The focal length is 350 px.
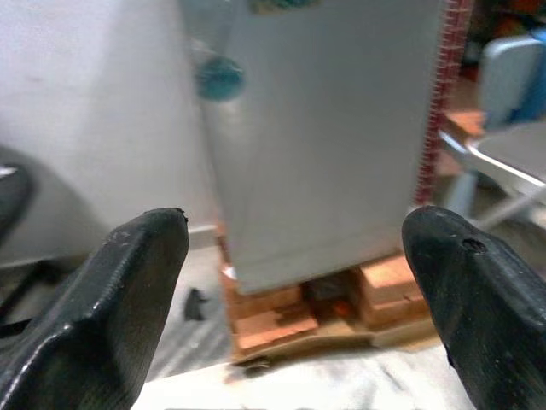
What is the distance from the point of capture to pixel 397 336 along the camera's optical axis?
88.5cm

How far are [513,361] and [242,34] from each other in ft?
1.79

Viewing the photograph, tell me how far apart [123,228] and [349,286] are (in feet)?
3.21

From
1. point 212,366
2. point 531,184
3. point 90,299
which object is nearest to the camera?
point 90,299

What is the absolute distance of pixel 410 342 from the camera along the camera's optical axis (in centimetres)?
90.3

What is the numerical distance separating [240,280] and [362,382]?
1.280 ft

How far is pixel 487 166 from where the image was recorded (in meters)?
0.86

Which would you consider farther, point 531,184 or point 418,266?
point 531,184

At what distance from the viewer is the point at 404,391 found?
813mm

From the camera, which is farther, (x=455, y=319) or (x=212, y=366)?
(x=212, y=366)

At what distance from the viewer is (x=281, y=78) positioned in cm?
56.8

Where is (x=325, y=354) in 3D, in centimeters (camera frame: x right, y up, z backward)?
(12.8, -38.9, -90.1)

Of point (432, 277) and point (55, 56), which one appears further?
point (55, 56)

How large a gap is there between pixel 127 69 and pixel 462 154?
1.06 m

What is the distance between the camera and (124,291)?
0.210 ft

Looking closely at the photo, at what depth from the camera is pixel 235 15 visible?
50.3cm

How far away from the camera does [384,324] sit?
89.6 centimetres

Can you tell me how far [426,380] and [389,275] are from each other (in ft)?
0.85

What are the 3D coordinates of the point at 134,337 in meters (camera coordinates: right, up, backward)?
(-0.028, -0.026, -0.069)

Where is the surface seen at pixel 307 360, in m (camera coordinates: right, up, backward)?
(0.081, -0.401, -0.894)

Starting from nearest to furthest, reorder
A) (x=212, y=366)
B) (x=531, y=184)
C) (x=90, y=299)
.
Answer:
1. (x=90, y=299)
2. (x=531, y=184)
3. (x=212, y=366)

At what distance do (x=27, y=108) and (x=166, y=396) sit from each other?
0.85m

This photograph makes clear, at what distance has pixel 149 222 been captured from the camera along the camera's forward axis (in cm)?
8.3
